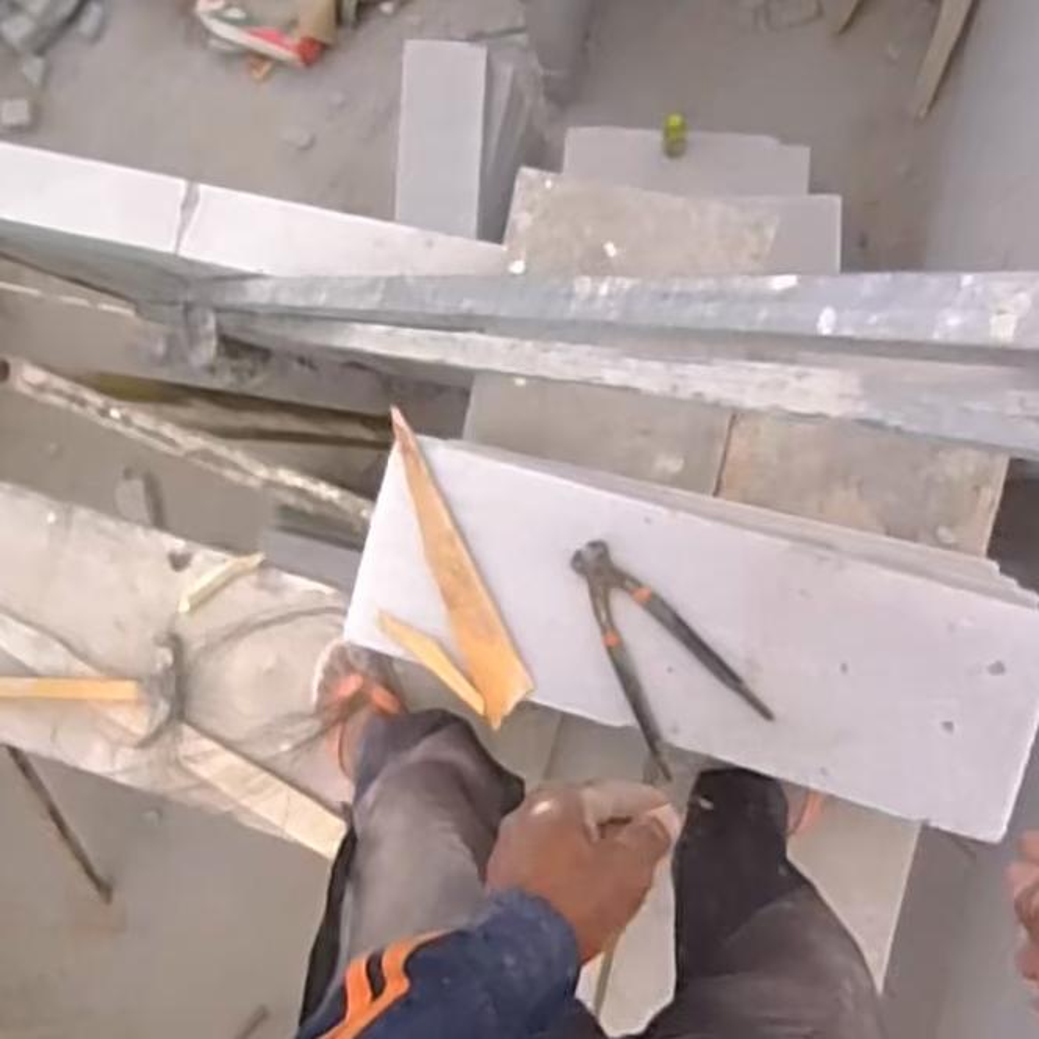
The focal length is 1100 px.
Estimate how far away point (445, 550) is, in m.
0.97
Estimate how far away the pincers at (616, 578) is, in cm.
95.7
